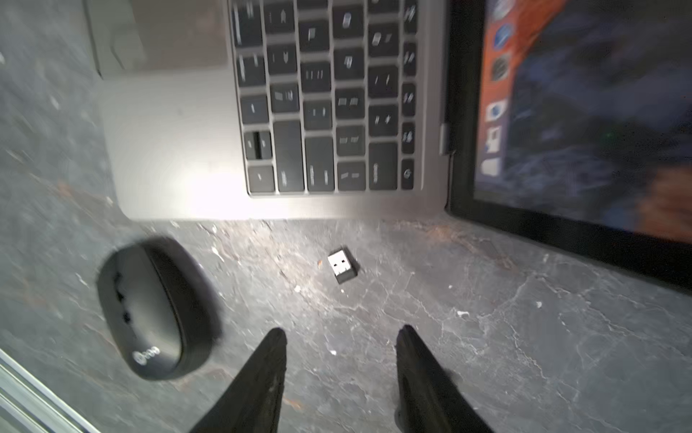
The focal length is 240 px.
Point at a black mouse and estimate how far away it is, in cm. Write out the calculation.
Pixel: (155, 311)
Edge pixels: (121, 249), (186, 373)
Span in the image = sqrt((186 - 121)**2 + (373 - 249)**2) = 140 px
True span ~ 9.2 cm
Depth = focal length * true span / span in the image = 240 * 9.2 / 140 = 15.8 cm
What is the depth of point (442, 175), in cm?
14.1
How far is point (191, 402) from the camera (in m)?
0.204
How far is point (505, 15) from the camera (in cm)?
10.6
